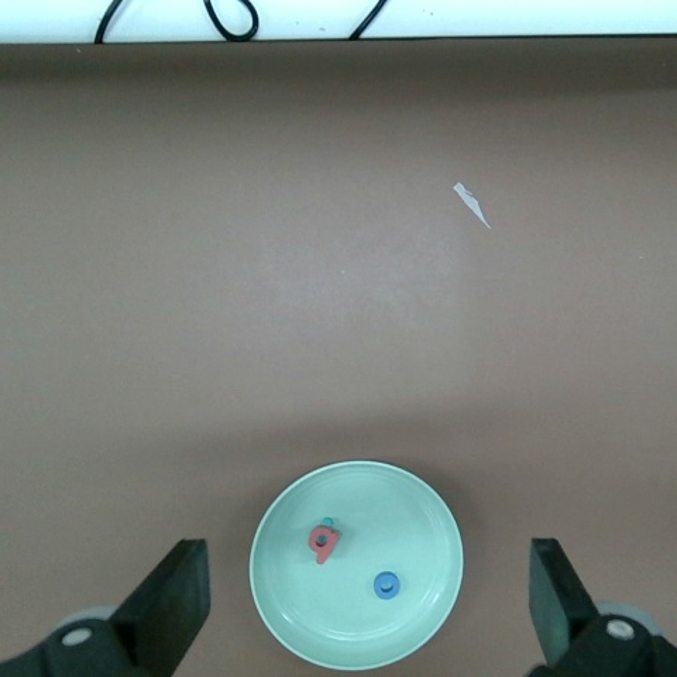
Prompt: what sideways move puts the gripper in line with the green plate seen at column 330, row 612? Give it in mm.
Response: 62 left

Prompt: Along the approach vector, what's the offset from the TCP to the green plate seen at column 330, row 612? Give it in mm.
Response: 345

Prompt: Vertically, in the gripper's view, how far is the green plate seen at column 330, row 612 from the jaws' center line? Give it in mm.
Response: 229 down

